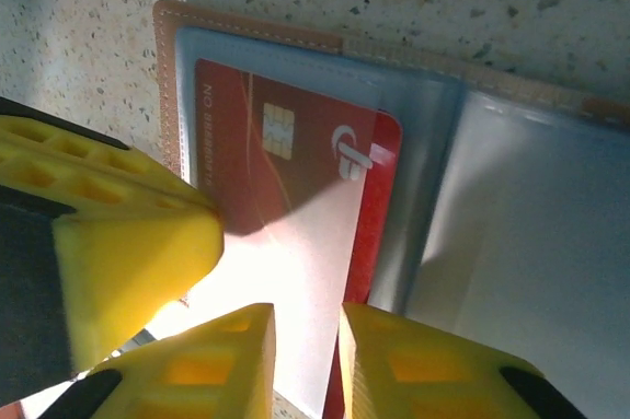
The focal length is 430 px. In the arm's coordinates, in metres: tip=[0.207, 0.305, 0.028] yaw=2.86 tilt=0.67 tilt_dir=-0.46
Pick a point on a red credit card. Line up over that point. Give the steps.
Red credit card: pixel (297, 163)
Where the gripper would land: (337, 297)
Gap right in the image ≈ -0.011 m
Gap up in the image ≈ 0.031 m
Image right, in the arm's axes = (cos(yaw), sin(yaw)) = (cos(2.86), sin(2.86)) = (-0.961, 0.278)
Image up, in the arm's axes = (-sin(yaw), cos(yaw)) = (-0.278, -0.961)
Move = gap right × image right + gap up × image up = -0.011 × (-0.961, 0.278) + 0.031 × (-0.278, -0.961) = (0.002, -0.033) m
Goal = tip + move = (0.207, 0.305) + (0.002, -0.033) = (0.209, 0.272) m
Length of the move = √(0.002² + (-0.033)²) = 0.033 m
Lined up to begin with (within 0.02 m)? 0.033 ≥ 0.02, so no
